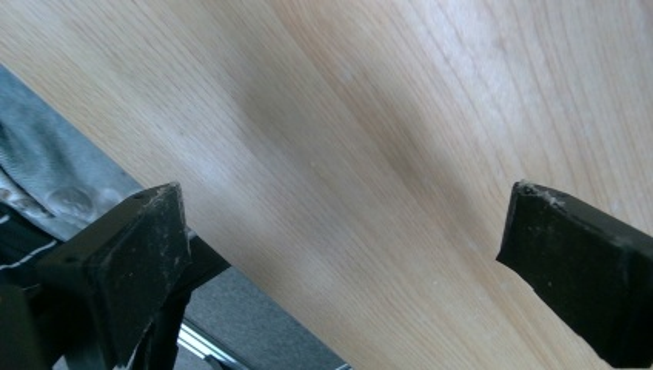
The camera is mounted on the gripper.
the point at (428, 91) range from camera (cm) = 11.4
the point at (313, 295) camera range (cm) = 15.4
farther item, the point at (273, 282) vs the point at (490, 45) = point at (273, 282)
